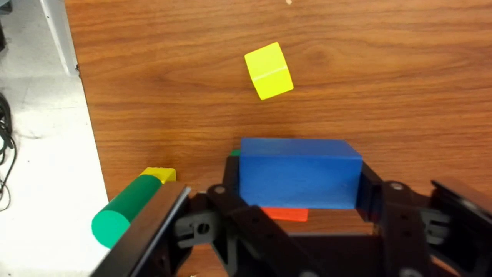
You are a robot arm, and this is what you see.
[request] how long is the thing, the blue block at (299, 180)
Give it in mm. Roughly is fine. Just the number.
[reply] 62
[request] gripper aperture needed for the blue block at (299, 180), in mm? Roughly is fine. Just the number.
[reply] 38
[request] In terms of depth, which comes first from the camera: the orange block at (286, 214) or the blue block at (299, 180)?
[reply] blue block
